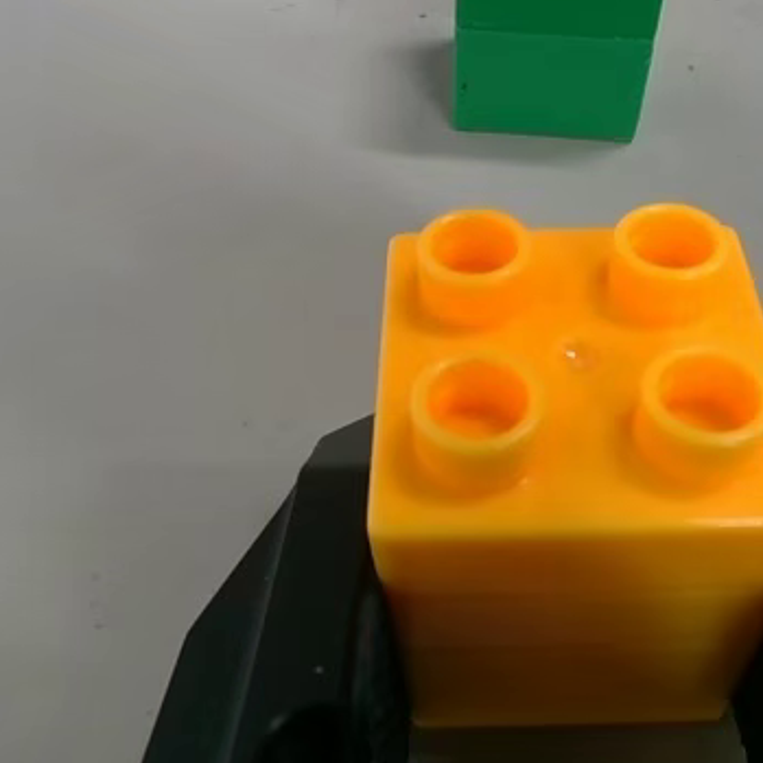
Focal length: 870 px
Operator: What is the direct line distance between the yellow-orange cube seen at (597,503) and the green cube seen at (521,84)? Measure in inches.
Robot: 3.9
